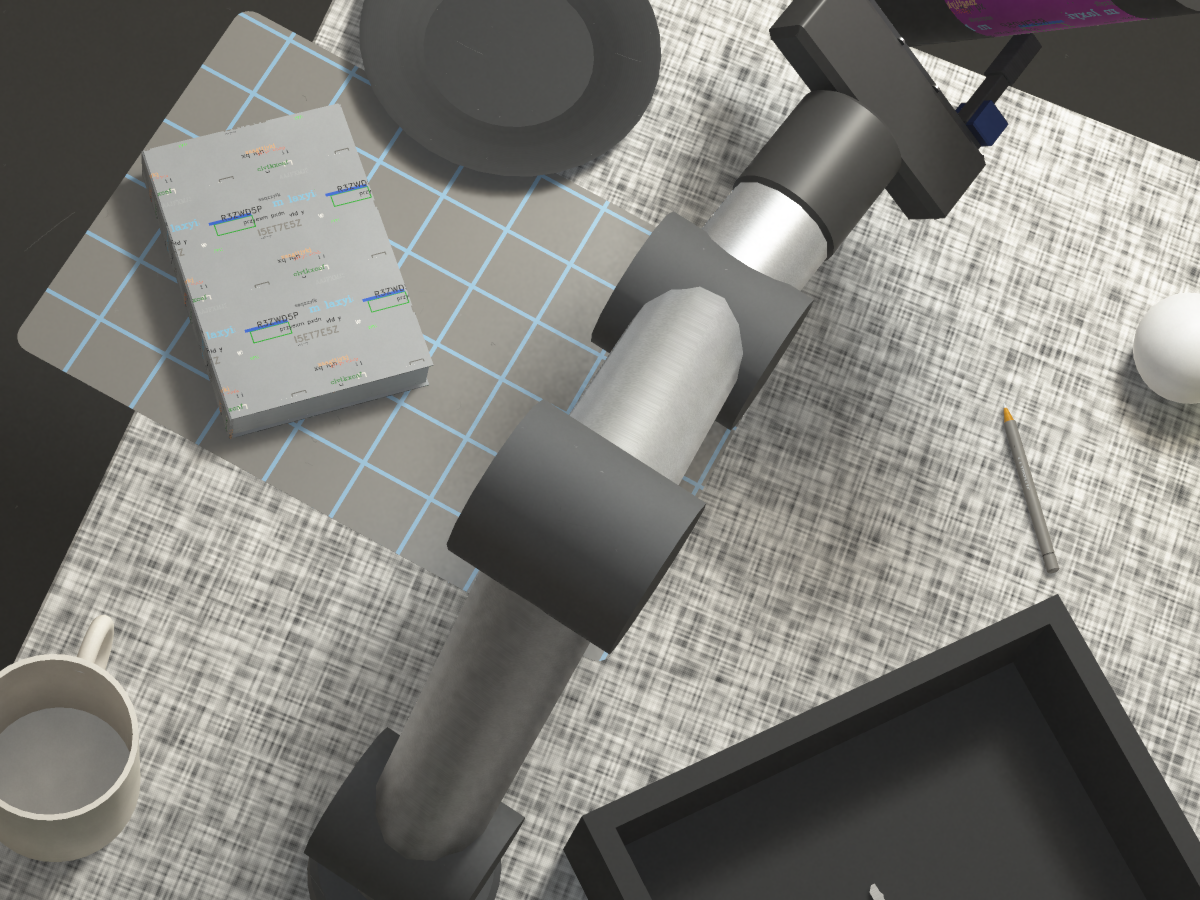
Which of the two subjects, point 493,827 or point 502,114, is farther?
point 502,114

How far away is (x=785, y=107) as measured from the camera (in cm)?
169.2

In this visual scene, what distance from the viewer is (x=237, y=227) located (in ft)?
5.163

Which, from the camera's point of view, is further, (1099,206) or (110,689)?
(1099,206)

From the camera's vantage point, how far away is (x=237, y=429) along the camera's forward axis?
155.2cm

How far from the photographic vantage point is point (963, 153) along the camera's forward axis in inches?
57.15

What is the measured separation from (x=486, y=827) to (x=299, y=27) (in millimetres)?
1238

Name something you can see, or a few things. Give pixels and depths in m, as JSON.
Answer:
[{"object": "pen", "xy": [1030, 492], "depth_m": 1.610}]

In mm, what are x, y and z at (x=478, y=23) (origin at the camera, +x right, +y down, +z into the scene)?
(-75, -263, 1677)

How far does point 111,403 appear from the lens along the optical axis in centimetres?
227.8

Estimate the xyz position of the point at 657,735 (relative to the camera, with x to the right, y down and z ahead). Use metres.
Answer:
(0.032, 0.160, 1.528)

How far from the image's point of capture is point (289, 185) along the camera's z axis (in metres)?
1.589

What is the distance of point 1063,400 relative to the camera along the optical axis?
1.644 m

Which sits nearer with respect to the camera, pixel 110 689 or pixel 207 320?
pixel 110 689

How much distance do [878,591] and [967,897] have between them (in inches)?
7.25

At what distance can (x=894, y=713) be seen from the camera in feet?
5.031

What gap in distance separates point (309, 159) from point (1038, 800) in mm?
561

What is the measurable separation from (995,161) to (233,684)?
58.0 centimetres
